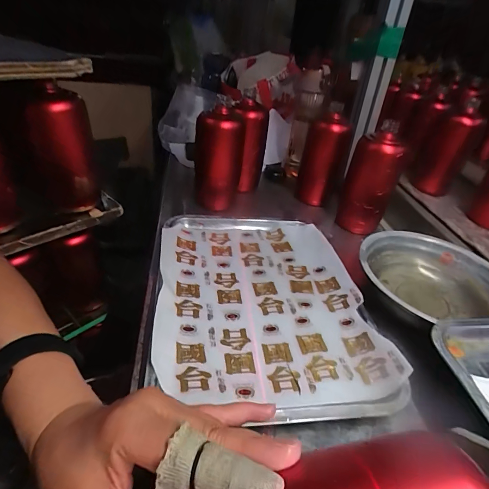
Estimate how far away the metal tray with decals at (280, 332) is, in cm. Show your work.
Edge pixels: (152, 365), (411, 365)
Physical size ≈ 34.1 cm
Size in the image = 411 − 152 = 259 px
Focal length ≈ 330 px
Distance = focal length × physical size ÷ size in the image = 330 × 34.1 ÷ 259 = 43.4 cm
